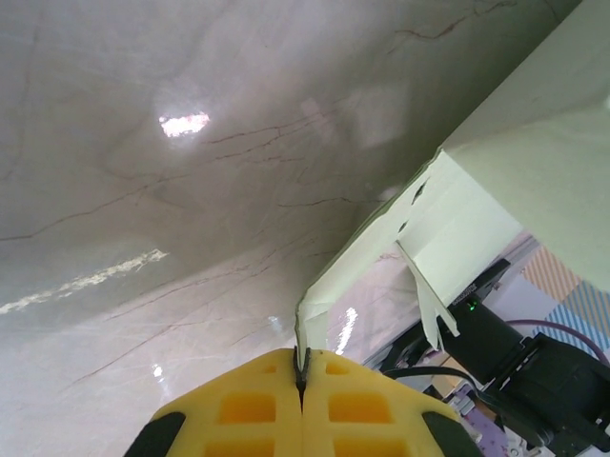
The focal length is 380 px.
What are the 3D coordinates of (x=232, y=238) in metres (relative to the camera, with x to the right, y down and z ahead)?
(-0.018, 0.002, 0.098)

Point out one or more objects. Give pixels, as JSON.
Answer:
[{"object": "paper box", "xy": [497, 200]}]

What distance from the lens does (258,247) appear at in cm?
10.8

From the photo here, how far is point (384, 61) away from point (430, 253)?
14.2 centimetres

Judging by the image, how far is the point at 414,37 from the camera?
0.095 m

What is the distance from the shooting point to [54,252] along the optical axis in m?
0.068

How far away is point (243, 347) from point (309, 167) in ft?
0.257

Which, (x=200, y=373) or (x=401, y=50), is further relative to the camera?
(x=200, y=373)

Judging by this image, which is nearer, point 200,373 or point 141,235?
point 141,235

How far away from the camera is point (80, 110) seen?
0.057 metres

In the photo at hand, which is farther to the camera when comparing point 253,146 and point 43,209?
point 253,146

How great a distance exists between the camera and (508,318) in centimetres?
67.0

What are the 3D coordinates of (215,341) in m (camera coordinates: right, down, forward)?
(-0.028, 0.038, 0.126)

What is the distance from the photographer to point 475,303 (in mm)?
377

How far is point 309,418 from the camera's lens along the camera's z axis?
2.44 inches

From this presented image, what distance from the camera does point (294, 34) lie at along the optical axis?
0.237 ft

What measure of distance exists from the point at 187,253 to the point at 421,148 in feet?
0.299

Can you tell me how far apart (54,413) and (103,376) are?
14 millimetres
